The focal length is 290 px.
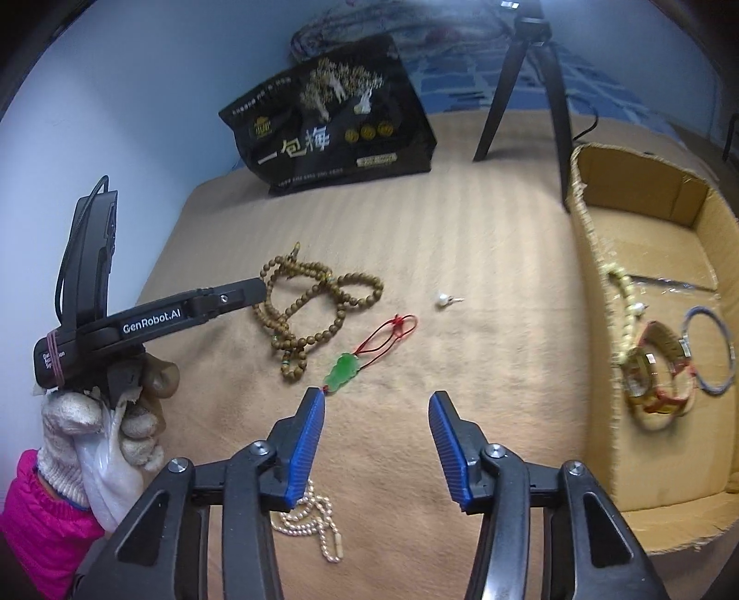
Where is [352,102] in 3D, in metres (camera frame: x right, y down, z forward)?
(-0.020, -0.228, 0.233)

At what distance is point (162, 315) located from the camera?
118mm

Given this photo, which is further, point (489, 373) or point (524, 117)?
point (524, 117)

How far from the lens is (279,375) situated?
8.70 inches

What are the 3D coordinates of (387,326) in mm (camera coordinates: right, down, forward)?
(11, 4, 207)

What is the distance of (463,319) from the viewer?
18.9cm

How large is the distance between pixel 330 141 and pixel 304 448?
316 millimetres

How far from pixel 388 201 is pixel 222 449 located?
286 millimetres

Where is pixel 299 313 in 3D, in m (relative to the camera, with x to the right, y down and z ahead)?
(-0.063, -0.006, 0.244)

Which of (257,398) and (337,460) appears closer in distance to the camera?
(337,460)

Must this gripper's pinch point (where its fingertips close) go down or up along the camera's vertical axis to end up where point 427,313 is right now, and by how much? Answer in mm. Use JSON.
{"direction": "up", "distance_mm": 42}

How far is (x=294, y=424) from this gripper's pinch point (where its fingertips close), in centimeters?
4.7

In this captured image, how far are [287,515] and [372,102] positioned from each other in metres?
0.373

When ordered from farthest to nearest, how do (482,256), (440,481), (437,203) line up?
(437,203)
(482,256)
(440,481)

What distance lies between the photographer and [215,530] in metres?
0.172

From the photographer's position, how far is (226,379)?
9.45 inches

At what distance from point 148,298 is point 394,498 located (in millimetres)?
499

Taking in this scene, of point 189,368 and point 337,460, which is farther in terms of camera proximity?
point 189,368

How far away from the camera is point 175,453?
0.223 metres

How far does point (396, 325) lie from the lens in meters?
0.203

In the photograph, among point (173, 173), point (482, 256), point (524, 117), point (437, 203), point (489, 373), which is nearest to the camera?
point (489, 373)

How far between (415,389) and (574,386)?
104 mm

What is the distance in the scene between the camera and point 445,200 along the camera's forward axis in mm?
248

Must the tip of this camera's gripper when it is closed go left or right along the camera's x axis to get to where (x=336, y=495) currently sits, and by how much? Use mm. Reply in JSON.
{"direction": "left", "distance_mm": 24}

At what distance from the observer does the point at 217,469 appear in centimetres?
6.9

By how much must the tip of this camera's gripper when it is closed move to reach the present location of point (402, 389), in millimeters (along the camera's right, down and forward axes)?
(19, 8, 53)

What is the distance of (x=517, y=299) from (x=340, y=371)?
136 mm
